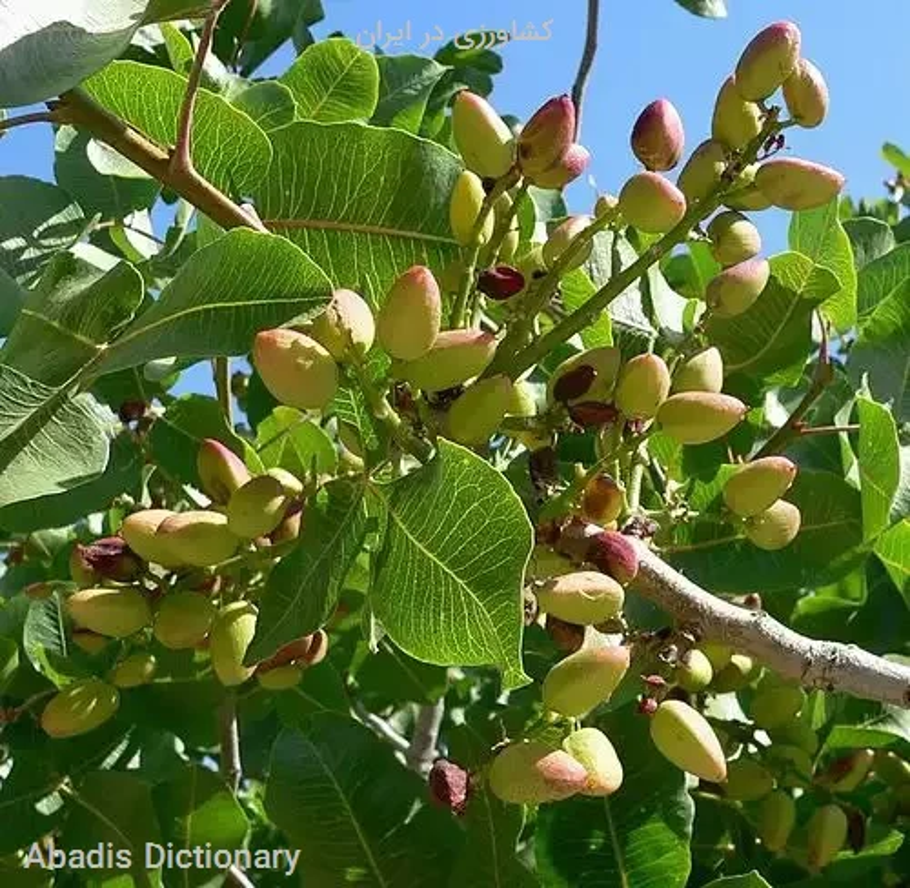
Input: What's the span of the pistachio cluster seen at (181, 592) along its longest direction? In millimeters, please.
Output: 88 millimeters
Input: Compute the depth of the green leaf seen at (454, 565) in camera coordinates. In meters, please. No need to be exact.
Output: 0.44 meters
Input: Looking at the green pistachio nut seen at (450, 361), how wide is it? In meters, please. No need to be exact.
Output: 0.01 meters
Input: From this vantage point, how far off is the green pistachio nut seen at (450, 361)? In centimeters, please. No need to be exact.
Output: 46 centimeters
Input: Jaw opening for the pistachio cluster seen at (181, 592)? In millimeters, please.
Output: 57 millimeters
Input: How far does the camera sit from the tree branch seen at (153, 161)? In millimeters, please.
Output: 485 millimeters
